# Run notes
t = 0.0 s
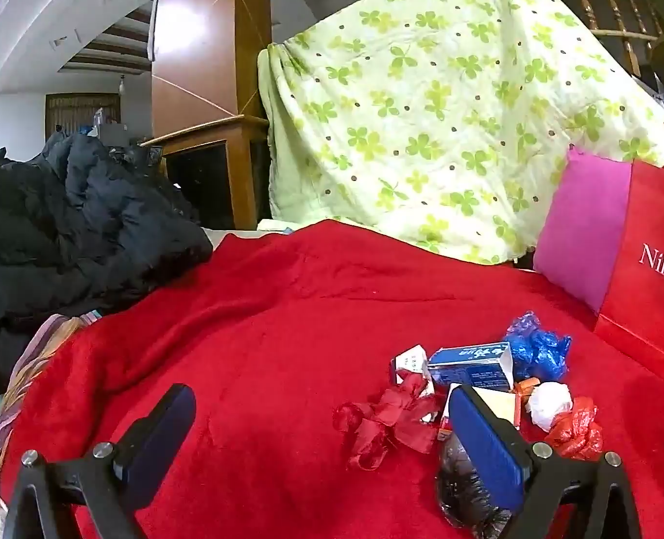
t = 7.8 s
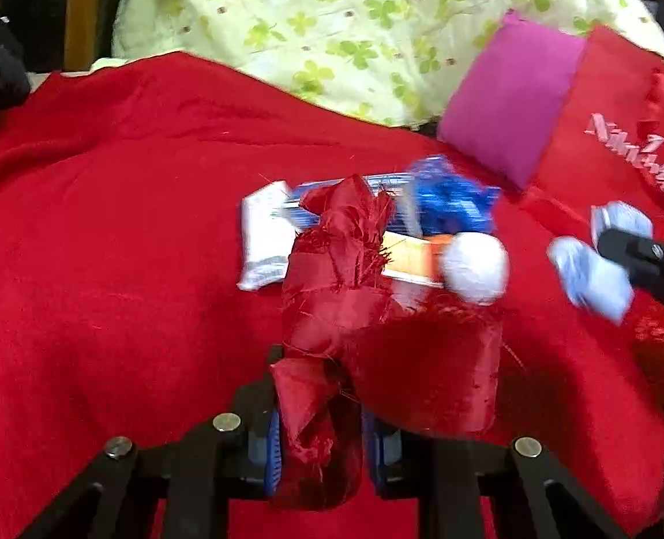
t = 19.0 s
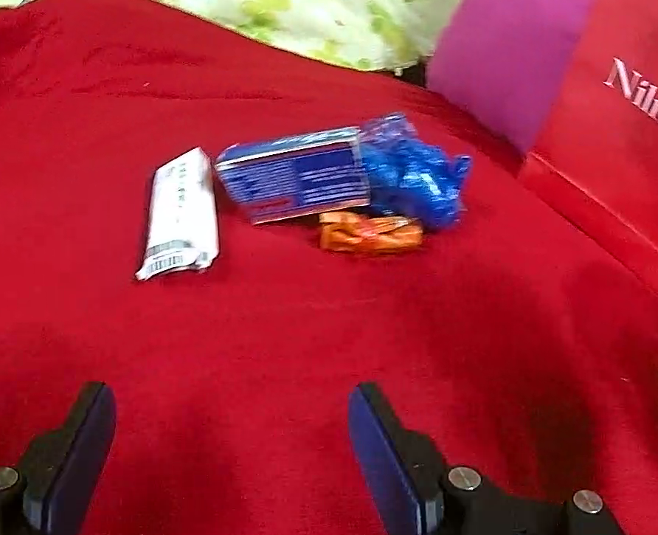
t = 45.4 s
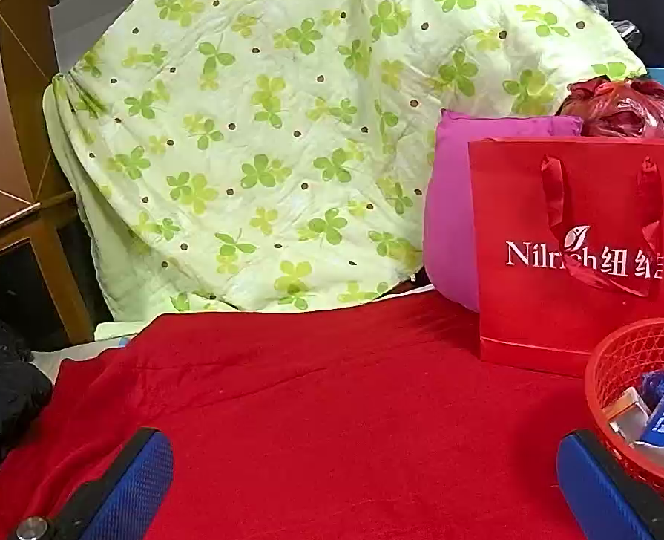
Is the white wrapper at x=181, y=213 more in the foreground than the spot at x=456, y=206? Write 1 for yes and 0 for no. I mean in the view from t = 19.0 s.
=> 1
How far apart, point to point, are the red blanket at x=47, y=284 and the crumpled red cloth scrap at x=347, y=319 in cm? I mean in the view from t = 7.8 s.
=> 23.1 cm
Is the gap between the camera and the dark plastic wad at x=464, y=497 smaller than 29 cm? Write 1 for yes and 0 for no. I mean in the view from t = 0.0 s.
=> 1
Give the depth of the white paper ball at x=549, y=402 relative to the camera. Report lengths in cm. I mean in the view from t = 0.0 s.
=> 22.8 cm
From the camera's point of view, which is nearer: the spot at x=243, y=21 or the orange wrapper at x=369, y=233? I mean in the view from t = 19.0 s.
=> The orange wrapper at x=369, y=233
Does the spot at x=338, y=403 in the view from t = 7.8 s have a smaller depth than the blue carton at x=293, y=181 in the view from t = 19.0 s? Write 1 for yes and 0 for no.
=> 1
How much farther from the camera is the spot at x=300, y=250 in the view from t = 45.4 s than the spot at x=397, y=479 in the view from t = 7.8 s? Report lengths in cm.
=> 107.6 cm
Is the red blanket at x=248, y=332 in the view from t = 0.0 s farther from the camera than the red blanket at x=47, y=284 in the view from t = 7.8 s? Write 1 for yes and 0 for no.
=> 1
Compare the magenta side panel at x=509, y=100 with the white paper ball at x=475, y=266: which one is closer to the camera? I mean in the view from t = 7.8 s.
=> The white paper ball
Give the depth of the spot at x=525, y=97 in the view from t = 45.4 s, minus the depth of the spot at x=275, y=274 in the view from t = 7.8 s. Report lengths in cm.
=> 52.1 cm
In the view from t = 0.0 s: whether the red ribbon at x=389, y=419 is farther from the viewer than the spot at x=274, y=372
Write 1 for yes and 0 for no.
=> 0
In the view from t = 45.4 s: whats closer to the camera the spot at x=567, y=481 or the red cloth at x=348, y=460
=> The spot at x=567, y=481
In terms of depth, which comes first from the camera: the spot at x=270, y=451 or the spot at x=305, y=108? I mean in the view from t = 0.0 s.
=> The spot at x=270, y=451
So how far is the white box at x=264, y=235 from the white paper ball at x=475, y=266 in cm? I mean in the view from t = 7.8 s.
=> 16.5 cm
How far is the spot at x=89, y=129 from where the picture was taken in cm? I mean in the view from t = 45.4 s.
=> 108.2 cm
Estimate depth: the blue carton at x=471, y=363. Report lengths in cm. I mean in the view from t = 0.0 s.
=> 28.1 cm
